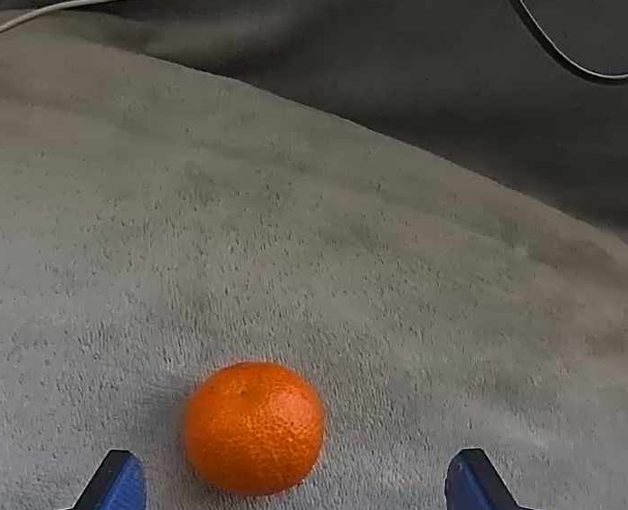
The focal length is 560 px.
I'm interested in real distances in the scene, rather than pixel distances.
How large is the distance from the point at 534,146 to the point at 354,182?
118 millimetres

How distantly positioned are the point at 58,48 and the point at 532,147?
0.770 feet

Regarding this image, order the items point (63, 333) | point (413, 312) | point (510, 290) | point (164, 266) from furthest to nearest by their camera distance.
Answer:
1. point (510, 290)
2. point (413, 312)
3. point (164, 266)
4. point (63, 333)

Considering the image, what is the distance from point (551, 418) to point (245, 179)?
14.9cm

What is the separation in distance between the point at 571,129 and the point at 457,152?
0.063 meters

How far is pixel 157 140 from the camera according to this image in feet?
0.651

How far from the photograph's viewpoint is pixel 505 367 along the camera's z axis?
20.1 centimetres

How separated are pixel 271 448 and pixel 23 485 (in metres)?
0.069

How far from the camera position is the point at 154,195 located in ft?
0.611

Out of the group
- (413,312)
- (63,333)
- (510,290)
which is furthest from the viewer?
(510,290)

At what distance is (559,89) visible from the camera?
0.806ft

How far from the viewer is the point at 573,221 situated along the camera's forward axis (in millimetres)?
263

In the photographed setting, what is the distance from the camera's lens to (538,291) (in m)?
0.228

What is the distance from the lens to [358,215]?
213 mm

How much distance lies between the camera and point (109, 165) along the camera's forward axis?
0.611ft

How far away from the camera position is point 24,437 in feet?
0.433

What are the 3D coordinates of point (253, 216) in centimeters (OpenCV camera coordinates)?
(-2.1, -1.4, 19.6)

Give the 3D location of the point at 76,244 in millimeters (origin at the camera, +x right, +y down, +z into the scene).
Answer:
(-76, -5, 167)

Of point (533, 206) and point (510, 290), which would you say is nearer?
point (510, 290)

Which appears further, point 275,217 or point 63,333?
point 275,217

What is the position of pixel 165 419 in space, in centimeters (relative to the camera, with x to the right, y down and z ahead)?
(-4.2, 4.6, 14.9)

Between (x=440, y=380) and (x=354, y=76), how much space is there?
0.499 ft
